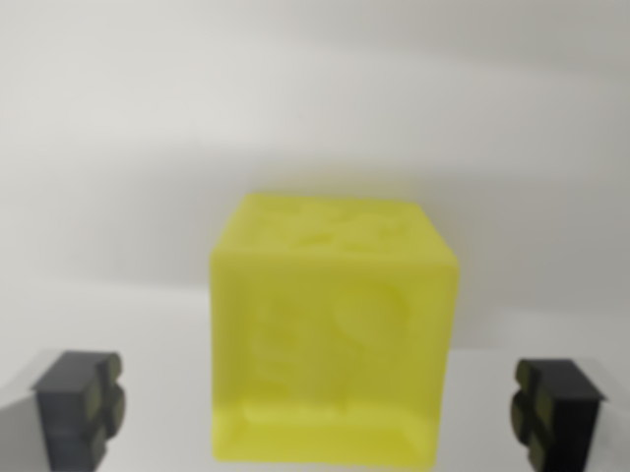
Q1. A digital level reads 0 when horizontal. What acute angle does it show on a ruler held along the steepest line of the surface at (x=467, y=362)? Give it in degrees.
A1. 0

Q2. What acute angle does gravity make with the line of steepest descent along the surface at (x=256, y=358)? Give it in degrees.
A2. 85

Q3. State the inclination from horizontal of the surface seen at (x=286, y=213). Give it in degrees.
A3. 87

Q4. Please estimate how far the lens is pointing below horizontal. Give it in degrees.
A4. 74

